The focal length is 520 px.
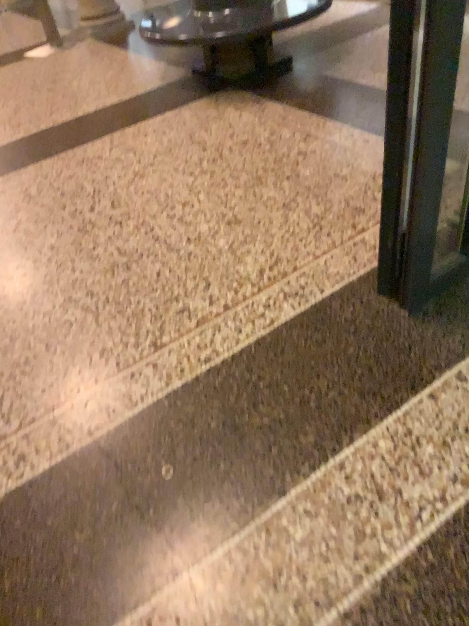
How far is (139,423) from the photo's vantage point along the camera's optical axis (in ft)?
5.20

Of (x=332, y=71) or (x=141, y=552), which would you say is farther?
(x=332, y=71)

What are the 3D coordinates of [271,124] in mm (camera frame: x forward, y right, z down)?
(3162, 231, -1111)

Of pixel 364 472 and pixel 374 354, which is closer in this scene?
pixel 364 472

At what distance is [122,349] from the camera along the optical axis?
1.85m

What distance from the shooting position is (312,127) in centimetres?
305

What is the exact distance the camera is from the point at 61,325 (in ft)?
6.56

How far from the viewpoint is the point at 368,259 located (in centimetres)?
204

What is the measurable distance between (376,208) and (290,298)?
71 cm

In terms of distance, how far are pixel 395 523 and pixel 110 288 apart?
1396 millimetres

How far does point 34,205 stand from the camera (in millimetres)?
2807

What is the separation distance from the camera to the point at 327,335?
175 centimetres

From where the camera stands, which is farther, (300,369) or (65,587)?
(300,369)

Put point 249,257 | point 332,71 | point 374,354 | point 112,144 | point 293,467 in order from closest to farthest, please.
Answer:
point 293,467 < point 374,354 < point 249,257 < point 112,144 < point 332,71

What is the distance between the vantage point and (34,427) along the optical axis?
1.63 metres

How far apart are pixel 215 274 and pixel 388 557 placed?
4.05 ft

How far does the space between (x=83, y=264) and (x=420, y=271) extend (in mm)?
1420

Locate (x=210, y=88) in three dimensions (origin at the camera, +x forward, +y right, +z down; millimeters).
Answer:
(3828, -173, -1616)

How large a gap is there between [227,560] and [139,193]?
1.97 meters

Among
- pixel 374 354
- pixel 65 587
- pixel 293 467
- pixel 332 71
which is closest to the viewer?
pixel 65 587

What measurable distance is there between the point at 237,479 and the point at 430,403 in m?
0.59

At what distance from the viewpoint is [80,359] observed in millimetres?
1838

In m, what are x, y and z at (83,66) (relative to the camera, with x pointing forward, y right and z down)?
(4.72, -1.37, -2.20)
